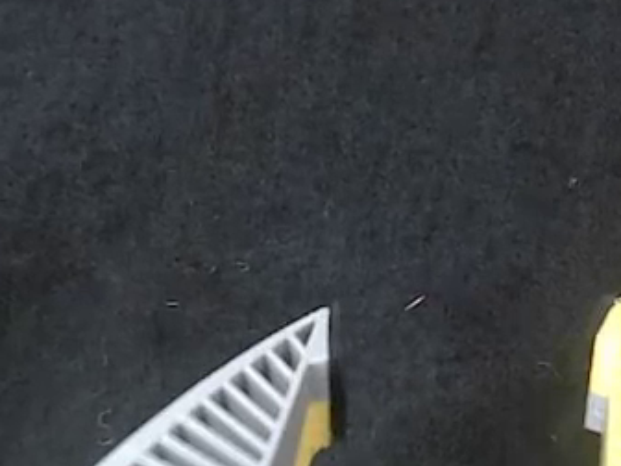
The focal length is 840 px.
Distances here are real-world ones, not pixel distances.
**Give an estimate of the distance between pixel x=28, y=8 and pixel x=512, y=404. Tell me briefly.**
12.9 cm or so.

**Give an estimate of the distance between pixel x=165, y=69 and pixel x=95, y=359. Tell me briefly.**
6.0 cm or so.

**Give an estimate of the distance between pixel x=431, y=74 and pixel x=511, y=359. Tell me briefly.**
5.9 cm or so.

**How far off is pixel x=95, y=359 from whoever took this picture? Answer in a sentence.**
It's about 16.1 cm away.

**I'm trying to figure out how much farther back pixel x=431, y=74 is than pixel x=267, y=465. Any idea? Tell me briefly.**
Roughly 6.5 cm farther from the camera.

